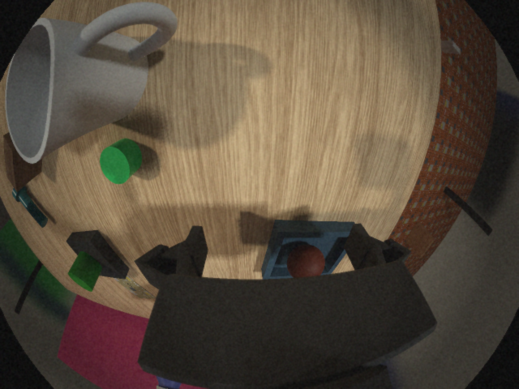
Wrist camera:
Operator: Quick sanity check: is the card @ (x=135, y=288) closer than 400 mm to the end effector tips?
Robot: yes
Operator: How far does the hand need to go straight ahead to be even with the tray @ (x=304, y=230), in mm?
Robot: 29 mm
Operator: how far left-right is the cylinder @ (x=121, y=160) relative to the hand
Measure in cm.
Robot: 11.1 cm left
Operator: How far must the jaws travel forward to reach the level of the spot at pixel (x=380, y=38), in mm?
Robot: 38 mm
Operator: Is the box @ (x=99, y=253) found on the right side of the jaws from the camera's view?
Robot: no
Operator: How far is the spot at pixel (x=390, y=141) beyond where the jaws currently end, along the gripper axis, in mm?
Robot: 44 mm
